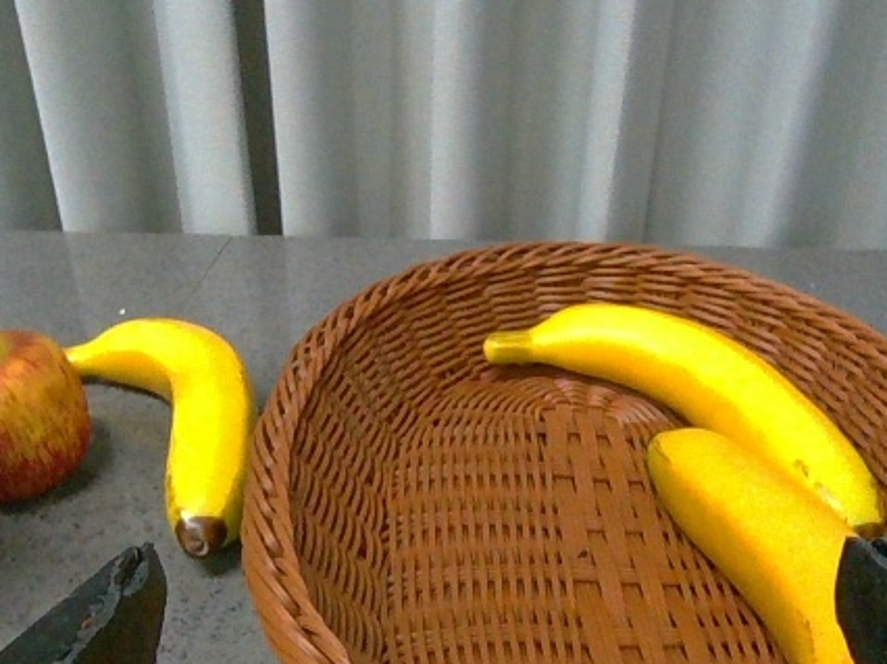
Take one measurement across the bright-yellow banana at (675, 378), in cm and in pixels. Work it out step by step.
Actual size ≈ 15.7 cm
Endpoints: (545, 319), (864, 464)
Size in the image = √((864 − 545)² + (464 − 319)²) = 350 px
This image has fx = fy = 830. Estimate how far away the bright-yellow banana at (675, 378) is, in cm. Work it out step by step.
Distance = focal length × actual size / size in the image = 830 × 15.7 / 350 = 37.2 cm
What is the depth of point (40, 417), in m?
0.339
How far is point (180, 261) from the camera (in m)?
0.597
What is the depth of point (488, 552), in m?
0.316
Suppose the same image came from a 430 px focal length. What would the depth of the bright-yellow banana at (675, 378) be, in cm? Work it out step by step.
Distance = focal length × actual size / size in the image = 430 × 15.7 / 350 = 19.3 cm
